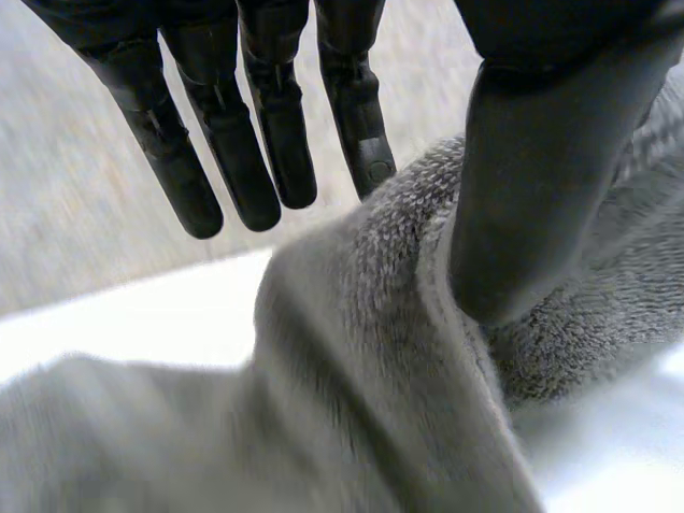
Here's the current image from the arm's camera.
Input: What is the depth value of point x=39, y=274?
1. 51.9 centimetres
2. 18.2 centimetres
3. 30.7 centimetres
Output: 1.
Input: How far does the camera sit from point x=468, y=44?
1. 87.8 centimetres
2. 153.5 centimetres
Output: 1.
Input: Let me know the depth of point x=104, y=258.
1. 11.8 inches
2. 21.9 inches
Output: 2.
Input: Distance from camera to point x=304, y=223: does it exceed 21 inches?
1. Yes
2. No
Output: 1.
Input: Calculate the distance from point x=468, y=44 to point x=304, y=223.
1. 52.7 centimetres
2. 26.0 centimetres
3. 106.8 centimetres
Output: 1.
